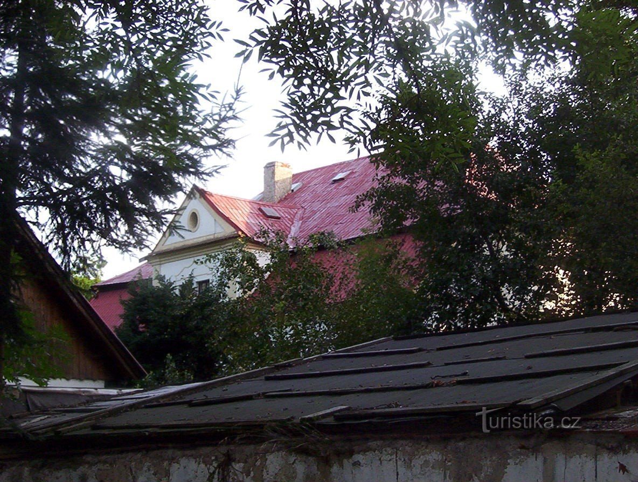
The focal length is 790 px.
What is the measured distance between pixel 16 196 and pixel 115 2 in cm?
231

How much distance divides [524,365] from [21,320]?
467 centimetres

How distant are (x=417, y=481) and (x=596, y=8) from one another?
7030 mm

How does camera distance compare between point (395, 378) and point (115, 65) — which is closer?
point (395, 378)

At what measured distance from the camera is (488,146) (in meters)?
18.8

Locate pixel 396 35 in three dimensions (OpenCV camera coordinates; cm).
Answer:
(86, -226, 869)

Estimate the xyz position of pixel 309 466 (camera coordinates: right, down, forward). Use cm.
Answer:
(-7, 164, 573)

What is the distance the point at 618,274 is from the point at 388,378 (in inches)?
379

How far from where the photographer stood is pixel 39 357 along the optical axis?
10125mm

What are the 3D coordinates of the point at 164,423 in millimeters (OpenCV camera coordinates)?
(-1348, 1587, 6859)

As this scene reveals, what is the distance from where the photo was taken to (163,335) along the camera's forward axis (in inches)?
964

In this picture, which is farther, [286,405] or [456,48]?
[456,48]

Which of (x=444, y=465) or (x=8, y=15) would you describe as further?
(x=8, y=15)

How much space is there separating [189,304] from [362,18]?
56.5 feet

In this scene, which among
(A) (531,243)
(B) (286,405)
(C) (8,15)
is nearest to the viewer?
(B) (286,405)

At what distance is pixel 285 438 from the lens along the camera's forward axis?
5.68 metres

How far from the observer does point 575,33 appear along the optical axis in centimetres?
817

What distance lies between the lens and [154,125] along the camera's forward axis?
8.62 m

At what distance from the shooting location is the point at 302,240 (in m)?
27.4

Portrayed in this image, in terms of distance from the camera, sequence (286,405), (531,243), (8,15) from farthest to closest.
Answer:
(531,243), (8,15), (286,405)

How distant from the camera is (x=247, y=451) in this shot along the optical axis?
614cm

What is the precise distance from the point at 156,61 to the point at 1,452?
4365mm

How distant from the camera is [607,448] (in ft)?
14.0
